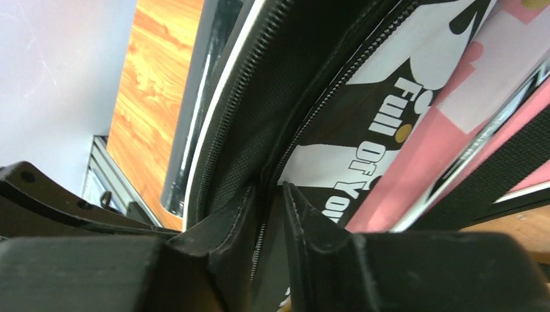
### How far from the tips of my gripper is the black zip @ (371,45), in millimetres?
86 mm.

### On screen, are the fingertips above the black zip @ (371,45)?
No.

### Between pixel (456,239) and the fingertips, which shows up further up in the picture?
The fingertips.

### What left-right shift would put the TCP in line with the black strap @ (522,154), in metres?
Right 0.131 m.

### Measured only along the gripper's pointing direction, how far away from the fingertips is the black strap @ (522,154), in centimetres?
0.7 cm.

